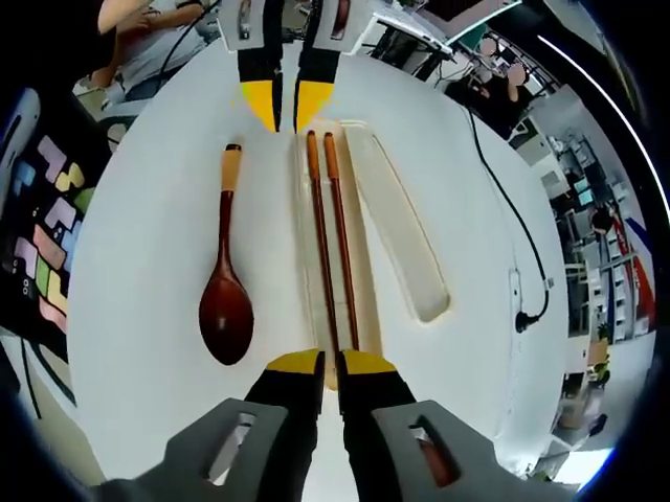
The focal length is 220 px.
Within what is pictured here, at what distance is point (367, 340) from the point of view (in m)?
0.166

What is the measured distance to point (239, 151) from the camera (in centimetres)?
17.6

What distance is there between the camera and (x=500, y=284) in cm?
25.7

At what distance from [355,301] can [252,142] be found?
177mm

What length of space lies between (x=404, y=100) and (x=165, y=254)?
40.6 cm

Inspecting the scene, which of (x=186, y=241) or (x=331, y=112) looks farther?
(x=331, y=112)

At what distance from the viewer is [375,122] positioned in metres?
0.256

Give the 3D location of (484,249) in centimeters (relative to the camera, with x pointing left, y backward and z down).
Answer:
(-21.5, -26.0, -0.1)

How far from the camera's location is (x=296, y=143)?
205mm

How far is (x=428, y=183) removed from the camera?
0.830 ft

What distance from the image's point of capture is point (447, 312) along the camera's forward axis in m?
0.206

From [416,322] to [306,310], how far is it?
0.106m

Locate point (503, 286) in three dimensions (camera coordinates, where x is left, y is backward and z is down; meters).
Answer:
(-0.259, -0.259, 0.055)

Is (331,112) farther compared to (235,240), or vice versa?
(331,112)

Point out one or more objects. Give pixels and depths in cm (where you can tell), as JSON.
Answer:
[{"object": "black cable", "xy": [503, 188]}, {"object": "long cream cutlery case", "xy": [362, 273], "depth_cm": 17.8}, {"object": "wooden spoon", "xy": [226, 313], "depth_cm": 13.3}, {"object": "seated person", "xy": [141, 31]}]

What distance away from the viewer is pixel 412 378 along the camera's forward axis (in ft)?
0.574

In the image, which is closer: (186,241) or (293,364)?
(293,364)

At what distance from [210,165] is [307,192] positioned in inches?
3.73
